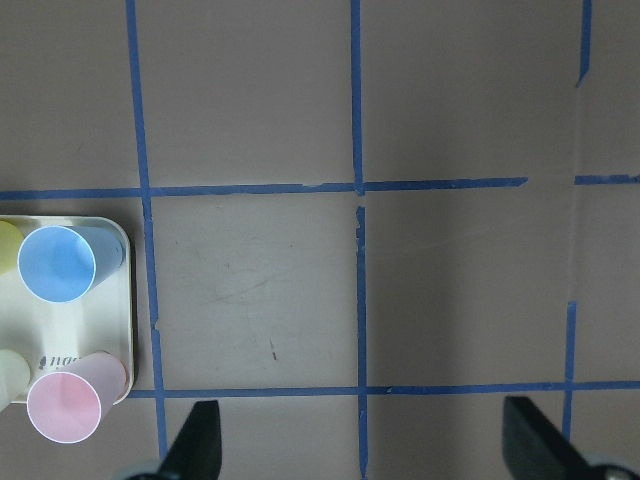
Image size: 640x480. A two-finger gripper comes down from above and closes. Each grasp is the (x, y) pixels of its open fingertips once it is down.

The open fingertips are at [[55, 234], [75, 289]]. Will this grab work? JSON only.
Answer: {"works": false, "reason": "too_narrow"}

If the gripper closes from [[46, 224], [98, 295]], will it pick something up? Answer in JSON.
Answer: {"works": true}

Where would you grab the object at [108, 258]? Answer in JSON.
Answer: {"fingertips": [[64, 216], [76, 302]]}

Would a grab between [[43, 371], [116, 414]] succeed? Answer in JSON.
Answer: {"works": true}

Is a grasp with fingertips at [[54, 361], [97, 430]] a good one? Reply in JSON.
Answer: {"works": true}

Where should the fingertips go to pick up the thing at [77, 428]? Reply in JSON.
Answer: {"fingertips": [[49, 364], [107, 425]]}

